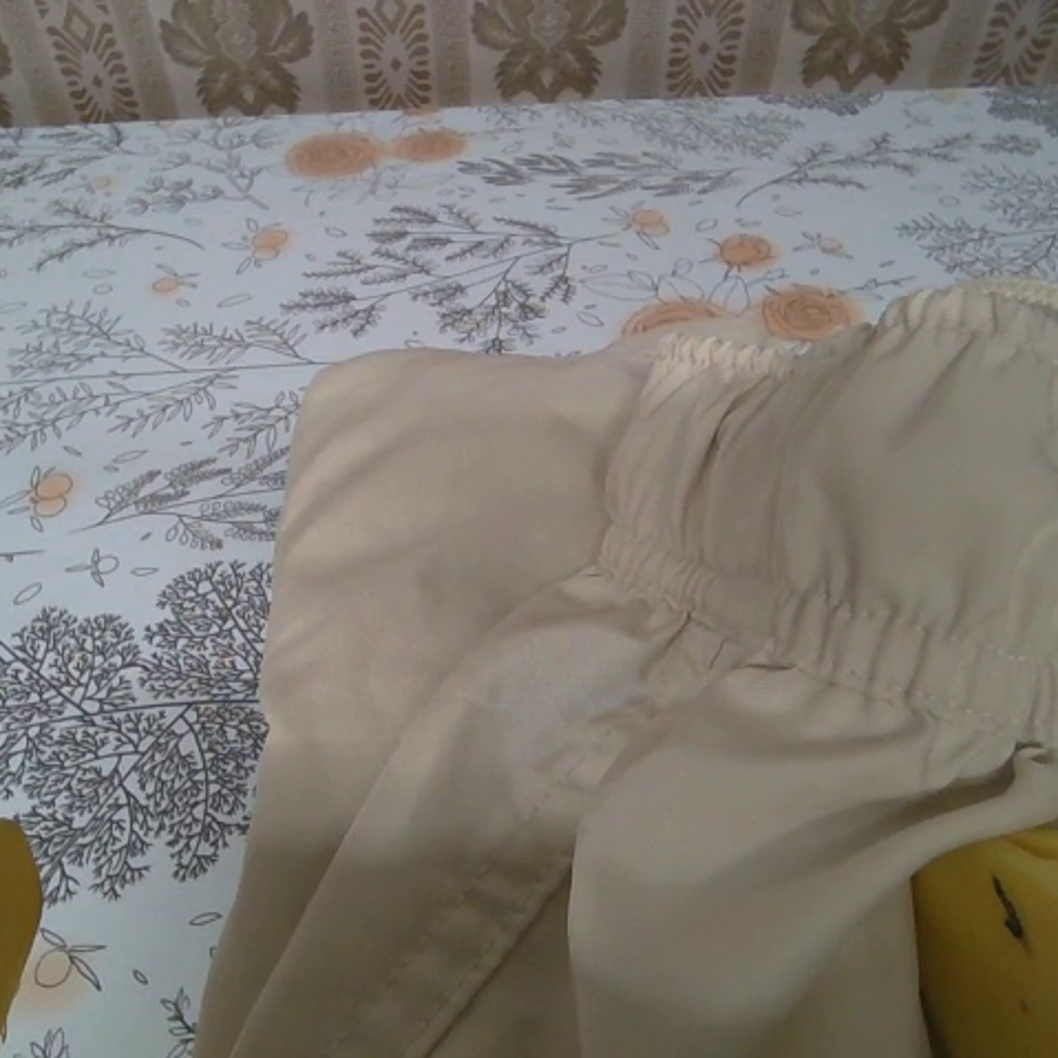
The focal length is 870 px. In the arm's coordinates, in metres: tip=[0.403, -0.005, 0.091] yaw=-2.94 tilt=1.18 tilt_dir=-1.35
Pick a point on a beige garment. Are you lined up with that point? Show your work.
Beige garment: at (780, 696)
Going straight down, the gripper lands at: (473, 913)
Error right in the image ~ 0.038 m
Error up in the image ~ 0.016 m
Image right, in the arm's axes = (cos(yaw), sin(yaw)) = (cos(-2.94), sin(-2.94)) = (-0.980, -0.200)
Image up, in the arm's axes = (-sin(yaw), cos(yaw)) = (0.200, -0.980)
Move = error right * image right + error up * image up = 0.038 * (-0.980, -0.200) + 0.016 * (0.200, -0.980) = (-0.034, -0.023) m
Goal = tip + move = (0.403, -0.005) + (-0.034, -0.023) = (0.369, -0.028) m
Length of the move = sqrt((-0.034)**2 + (-0.023)**2) = 0.041 m
Lined up (within 0.02 m)? 0.041 >= 0.02, so no
